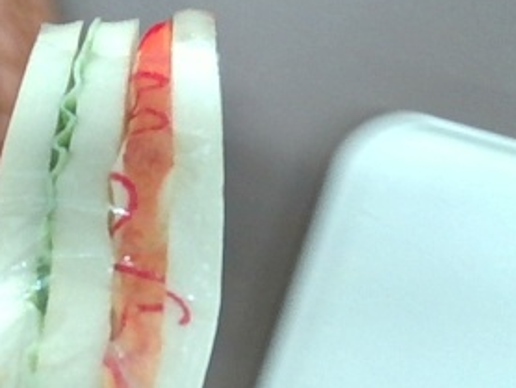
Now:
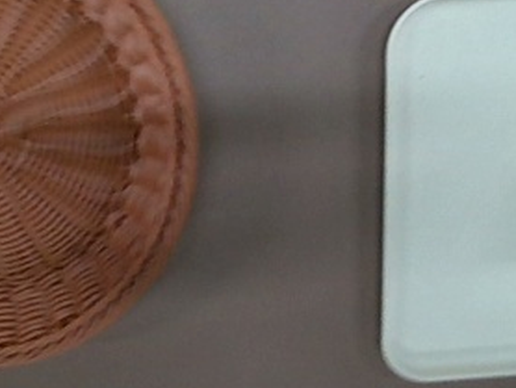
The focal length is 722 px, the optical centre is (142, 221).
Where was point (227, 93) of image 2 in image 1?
hidden
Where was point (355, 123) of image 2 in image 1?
[267, 242]
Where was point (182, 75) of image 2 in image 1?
hidden
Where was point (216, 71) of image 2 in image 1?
hidden
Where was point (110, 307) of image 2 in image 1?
out of view
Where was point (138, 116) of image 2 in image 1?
out of view
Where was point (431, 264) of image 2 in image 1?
out of view
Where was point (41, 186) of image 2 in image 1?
out of view
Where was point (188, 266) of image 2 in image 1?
hidden
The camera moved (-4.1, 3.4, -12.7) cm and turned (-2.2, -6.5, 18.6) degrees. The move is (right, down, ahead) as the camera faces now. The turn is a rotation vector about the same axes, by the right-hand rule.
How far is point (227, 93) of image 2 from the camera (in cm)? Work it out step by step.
In image 1: hidden, so can't triangulate
Depth ≈ 46.2 cm
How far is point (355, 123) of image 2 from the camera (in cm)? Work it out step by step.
In image 1: (267, 242)
Lens distortion: small
Corrected for the turn = (267, 242) rotated by (2.2, 6.5, -18.6) degrees = (348, 159)
Disparity in y = 159 - 123 = 36 px
Pixels from centre = 159 - 221 = -62 px
Depth = (focal length × move down - pixels from centre × move ahead) / disparity = (722 × 3.4 - (-62) × (-12.7)) / 36 = (2454.8 - 787.4) / 36 = 1667.4 / 36 = 46.3 cm
